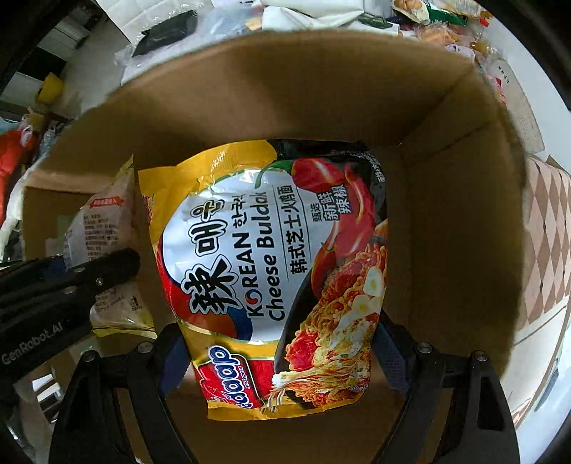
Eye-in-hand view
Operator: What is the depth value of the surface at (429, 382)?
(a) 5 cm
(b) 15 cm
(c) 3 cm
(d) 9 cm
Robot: a
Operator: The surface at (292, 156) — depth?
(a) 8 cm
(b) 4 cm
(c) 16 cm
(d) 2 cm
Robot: a
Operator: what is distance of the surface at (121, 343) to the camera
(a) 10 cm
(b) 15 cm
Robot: b
